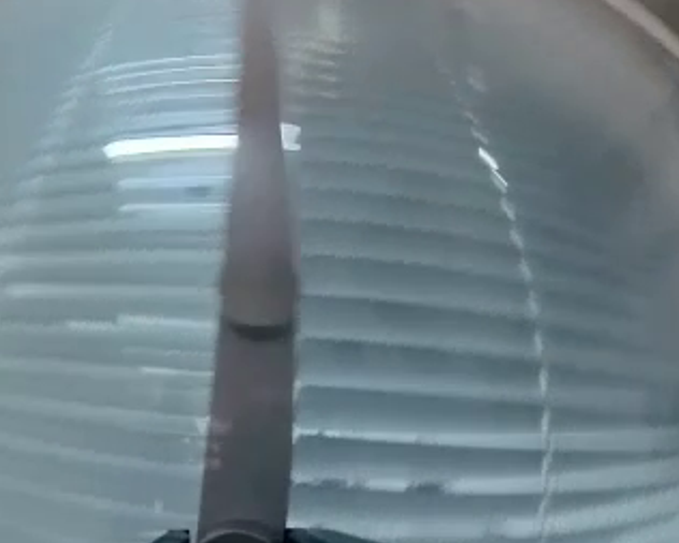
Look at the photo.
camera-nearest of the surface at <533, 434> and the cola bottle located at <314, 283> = not in frame
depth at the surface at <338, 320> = 6.4 inches
